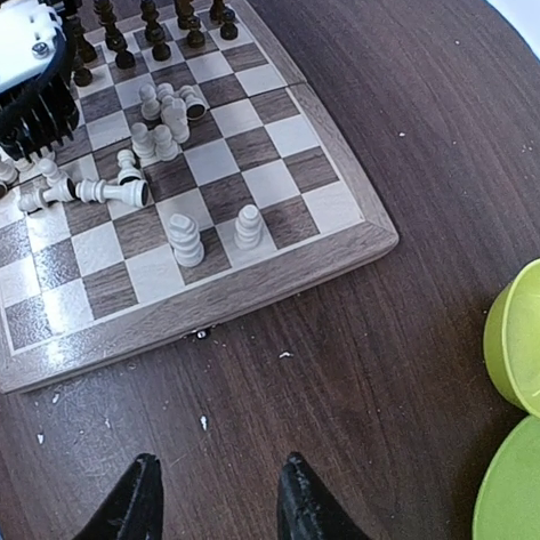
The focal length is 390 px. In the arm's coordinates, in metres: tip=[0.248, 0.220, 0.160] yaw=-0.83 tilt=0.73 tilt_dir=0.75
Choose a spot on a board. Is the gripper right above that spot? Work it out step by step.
Board: at (83, 288)
Spot straight below the gripper: (223, 421)
Offset right in the image ≈ -0.087 m
Offset up in the image ≈ 0.085 m
Image right, in the arm's axes = (cos(yaw), sin(yaw)) = (cos(-0.83), sin(-0.83)) = (0.675, -0.738)
Image up, in the arm's axes = (-sin(yaw), cos(yaw)) = (0.738, 0.675)
Move = offset right × image right + offset up × image up = -0.087 × (0.675, -0.738) + 0.085 × (0.738, 0.675) = (0.004, 0.122) m
Target = tip + move = (0.248, 0.220) + (0.004, 0.122) = (0.252, 0.342) m
Length of the move = √(0.004² + 0.122²) = 0.122 m
Lined up (within 0.02 m)? 0.122 ≥ 0.02, so no
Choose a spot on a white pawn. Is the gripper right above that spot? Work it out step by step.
White pawn: at (185, 238)
Spot straight below the gripper: (223, 421)
Offset right in the image ≈ -0.018 m
Offset up in the image ≈ 0.107 m
Image right, in the arm's axes = (cos(yaw), sin(yaw)) = (cos(-0.83), sin(-0.83)) = (0.675, -0.738)
Image up, in the arm's axes = (-sin(yaw), cos(yaw)) = (0.738, 0.675)
Move = offset right × image right + offset up × image up = -0.018 × (0.675, -0.738) + 0.107 × (0.738, 0.675) = (0.067, 0.086) m
Target = tip + move = (0.248, 0.220) + (0.067, 0.086) = (0.315, 0.306) m
Length of the move = √(0.067² + 0.086²) = 0.109 m
Lined up (within 0.02 m)? 0.109 ≥ 0.02, so no
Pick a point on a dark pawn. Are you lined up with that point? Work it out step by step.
Dark pawn: at (227, 31)
Spot straight below the gripper: (223, 421)
Offset right in the image ≈ 0.014 m
Offset up in the image ≈ 0.299 m
Image right, in the arm's axes = (cos(yaw), sin(yaw)) = (cos(-0.83), sin(-0.83)) = (0.675, -0.738)
Image up, in the arm's axes = (-sin(yaw), cos(yaw)) = (0.738, 0.675)
Move = offset right × image right + offset up × image up = 0.014 × (0.675, -0.738) + 0.299 × (0.738, 0.675) = (0.230, 0.191) m
Target = tip + move = (0.248, 0.220) + (0.230, 0.191) = (0.478, 0.411) m
Length of the move = √(0.230² + 0.191²) = 0.299 m
Lined up (within 0.02 m)? 0.299 ≥ 0.02, so no
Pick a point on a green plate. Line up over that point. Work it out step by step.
Green plate: at (515, 472)
Spot straight below the gripper: (223, 421)
Offset right in the image ≈ 0.225 m
Offset up in the image ≈ -0.069 m
Image right, in the arm's axes = (cos(yaw), sin(yaw)) = (cos(-0.83), sin(-0.83)) = (0.675, -0.738)
Image up, in the arm's axes = (-sin(yaw), cos(yaw)) = (0.738, 0.675)
Move = offset right × image right + offset up × image up = 0.225 × (0.675, -0.738) + (-0.069) × (0.738, 0.675) = (0.101, -0.213) m
Target = tip + move = (0.248, 0.220) + (0.101, -0.213) = (0.349, 0.007) m
Length of the move = √(0.101² + (-0.213)²) = 0.236 m
Lined up before the move (within 0.02 m)? 0.236 ≥ 0.02, so no
